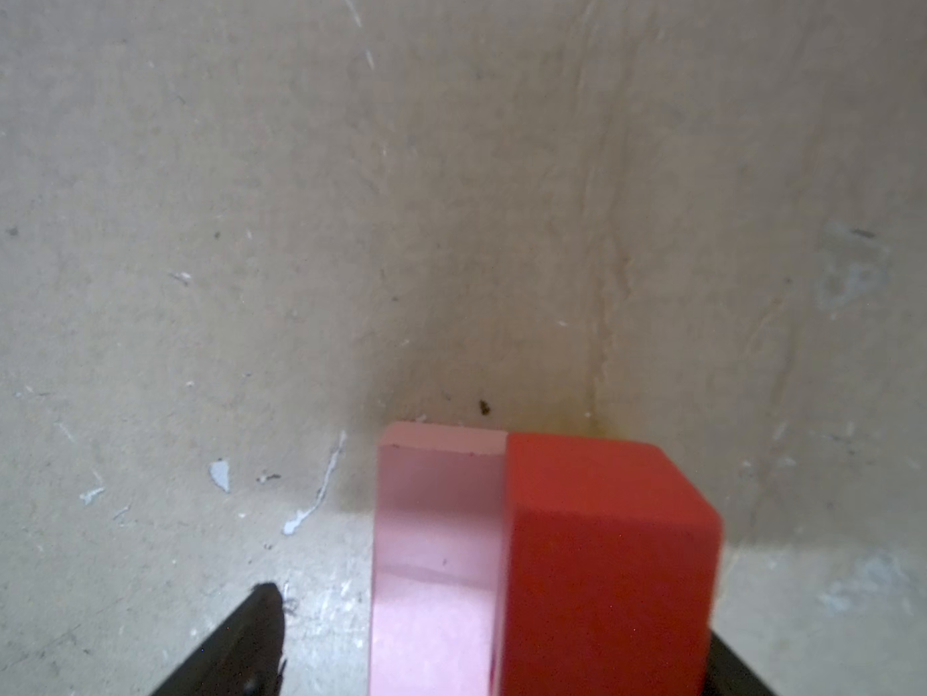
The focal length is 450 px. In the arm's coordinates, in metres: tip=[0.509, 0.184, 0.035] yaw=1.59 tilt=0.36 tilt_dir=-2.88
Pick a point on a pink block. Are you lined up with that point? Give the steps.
Pink block: pixel (438, 517)
Where the gripper would land: (453, 596)
Offset right in the picture ≈ -0.004 m
Offset up in the picture ≈ 0.017 m
Picture right, in the arm's axes = (cos(yaw), sin(yaw)) = (cos(1.59), sin(1.59)) = (-0.019, 1.000)
Picture up, in the arm's axes = (-sin(yaw), cos(yaw)) = (-1.000, -0.019)
Move = offset right × picture right + offset up × picture up = -0.004 × (-0.019, 1.000) + 0.017 × (-1.000, -0.019) = (-0.017, -0.004) m
Goal = tip + move = (0.509, 0.184) + (-0.017, -0.004) = (0.492, 0.180) m
Distance to move = √((-0.017)² + (-0.004)²) = 0.017 m
Lined up (within 0.02 m)? 0.017 < 0.02, so yes
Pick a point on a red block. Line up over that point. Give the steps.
Red block: pixel (612, 537)
Where the gripper would land: (453, 596)
Offset right in the picture ≈ 0.025 m
Offset up in the picture ≈ 0.030 m
Picture right, in the arm's axes = (cos(yaw), sin(yaw)) = (cos(1.59), sin(1.59)) = (-0.019, 1.000)
Picture up, in the arm's axes = (-sin(yaw), cos(yaw)) = (-1.000, -0.019)
Move = offset right × picture right + offset up × picture up = 0.025 × (-0.019, 1.000) + 0.030 × (-1.000, -0.019) = (-0.030, 0.024) m
Goal = tip + move = (0.509, 0.184) + (-0.030, 0.024) = (0.479, 0.208) m
Distance to move = √((-0.030)² + 0.024²) = 0.038 m
Lined up to begin with (within 0.02 m)? 0.038 ≥ 0.02, so no
